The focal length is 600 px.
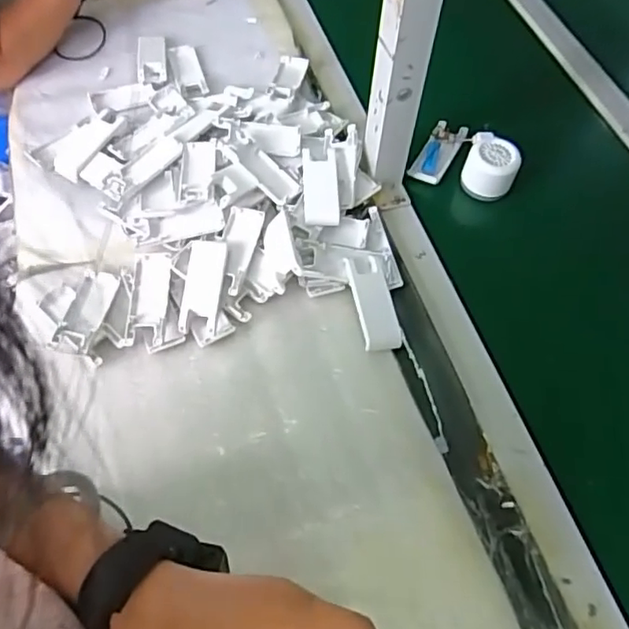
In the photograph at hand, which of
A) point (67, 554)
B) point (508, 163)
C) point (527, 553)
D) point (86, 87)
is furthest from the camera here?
point (86, 87)

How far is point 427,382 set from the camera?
1.979 ft

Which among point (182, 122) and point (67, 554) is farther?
point (182, 122)

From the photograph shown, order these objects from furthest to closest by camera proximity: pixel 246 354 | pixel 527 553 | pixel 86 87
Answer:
pixel 86 87 → pixel 246 354 → pixel 527 553

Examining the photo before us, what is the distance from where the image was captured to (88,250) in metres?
0.646

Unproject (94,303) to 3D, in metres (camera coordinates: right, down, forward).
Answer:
(-0.227, -0.012, 0.609)

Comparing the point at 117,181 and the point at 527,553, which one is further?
the point at 117,181

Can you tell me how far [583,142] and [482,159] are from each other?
19.4 centimetres

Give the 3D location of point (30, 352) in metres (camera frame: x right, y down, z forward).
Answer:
(-0.275, 0.036, 0.572)

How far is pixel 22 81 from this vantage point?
0.767 meters

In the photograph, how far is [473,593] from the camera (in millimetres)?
514

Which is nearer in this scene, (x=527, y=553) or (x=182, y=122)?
(x=527, y=553)

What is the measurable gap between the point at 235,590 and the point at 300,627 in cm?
3.7

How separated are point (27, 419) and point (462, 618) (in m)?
0.413

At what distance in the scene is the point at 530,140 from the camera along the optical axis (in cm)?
80.0

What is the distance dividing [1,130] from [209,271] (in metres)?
0.446

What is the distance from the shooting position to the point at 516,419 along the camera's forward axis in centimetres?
59.6

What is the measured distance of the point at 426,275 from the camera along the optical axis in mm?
665

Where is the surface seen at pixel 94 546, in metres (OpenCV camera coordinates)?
(-0.120, 0.125, 0.330)

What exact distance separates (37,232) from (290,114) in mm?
333

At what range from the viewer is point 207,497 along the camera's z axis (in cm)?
54.8

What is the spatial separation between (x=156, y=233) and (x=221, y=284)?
10.1 cm

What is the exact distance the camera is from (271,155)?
687 mm
